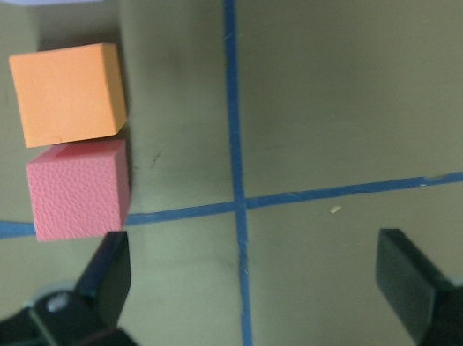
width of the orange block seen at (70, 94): 7 centimetres.
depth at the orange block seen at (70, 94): 27 centimetres.
